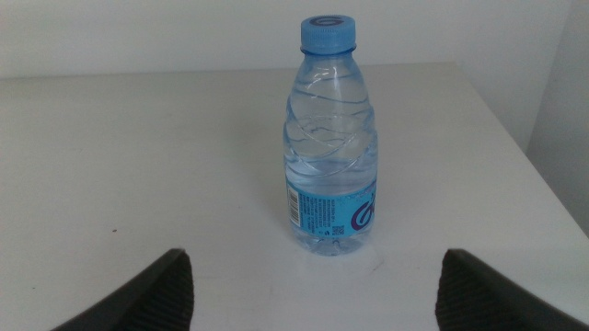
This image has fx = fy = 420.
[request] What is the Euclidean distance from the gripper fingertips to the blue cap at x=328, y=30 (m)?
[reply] 0.149 m
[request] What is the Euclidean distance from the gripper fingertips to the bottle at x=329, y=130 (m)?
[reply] 0.142 m
